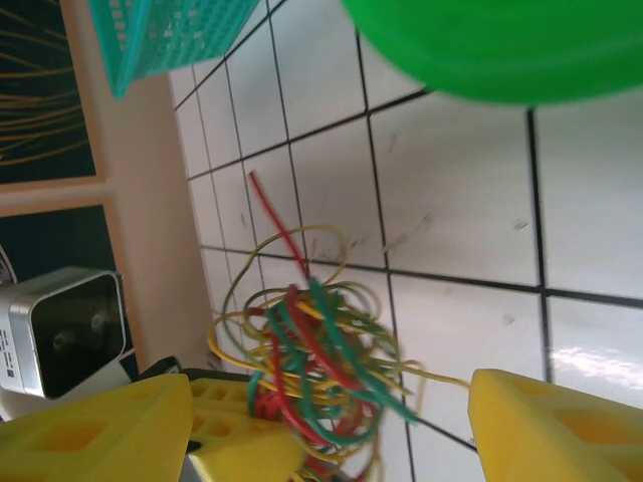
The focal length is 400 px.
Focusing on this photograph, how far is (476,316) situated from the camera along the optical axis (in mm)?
206

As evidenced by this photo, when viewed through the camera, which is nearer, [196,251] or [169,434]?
[169,434]

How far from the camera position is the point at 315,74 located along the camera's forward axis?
0.278 meters

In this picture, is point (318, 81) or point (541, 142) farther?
point (318, 81)

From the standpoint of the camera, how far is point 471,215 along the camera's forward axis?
0.197 metres

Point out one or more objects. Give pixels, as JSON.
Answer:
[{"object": "cables", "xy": [322, 368]}]

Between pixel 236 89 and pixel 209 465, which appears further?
pixel 236 89

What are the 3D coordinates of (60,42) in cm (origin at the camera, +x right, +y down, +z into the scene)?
(-37.1, -28.9, 56.0)

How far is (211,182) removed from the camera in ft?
1.637

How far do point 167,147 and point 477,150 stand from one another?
22.00 inches

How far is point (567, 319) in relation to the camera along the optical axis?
6.62 inches

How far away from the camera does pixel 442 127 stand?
20.0cm

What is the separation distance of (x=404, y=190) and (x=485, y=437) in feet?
0.539

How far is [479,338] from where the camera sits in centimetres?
20.8

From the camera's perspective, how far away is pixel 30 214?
1.802ft

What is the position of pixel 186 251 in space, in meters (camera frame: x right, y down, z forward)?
(-0.223, 0.010, 0.656)

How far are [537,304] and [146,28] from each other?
28.2cm

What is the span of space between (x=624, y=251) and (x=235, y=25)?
330mm
